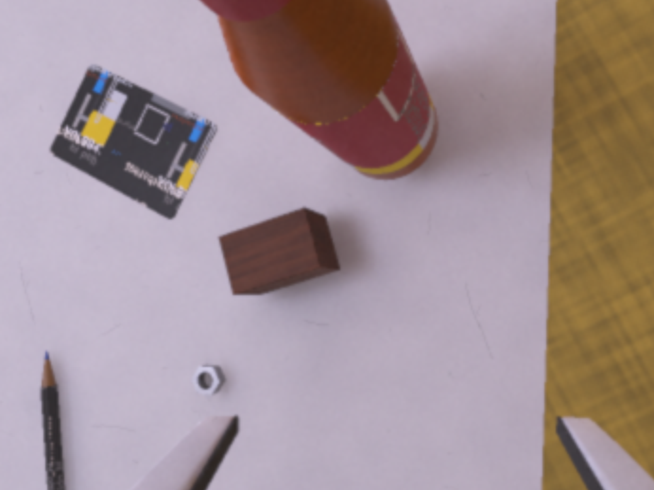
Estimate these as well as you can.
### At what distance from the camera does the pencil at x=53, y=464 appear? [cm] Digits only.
30

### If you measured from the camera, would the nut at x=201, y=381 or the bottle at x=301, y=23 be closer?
bottle

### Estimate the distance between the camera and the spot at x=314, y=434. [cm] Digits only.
26

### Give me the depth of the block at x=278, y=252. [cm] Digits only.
25

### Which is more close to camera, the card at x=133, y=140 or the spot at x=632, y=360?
spot at x=632, y=360

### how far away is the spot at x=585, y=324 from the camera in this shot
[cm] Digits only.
23

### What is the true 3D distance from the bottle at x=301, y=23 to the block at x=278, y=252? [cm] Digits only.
12

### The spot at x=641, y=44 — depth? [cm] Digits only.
23

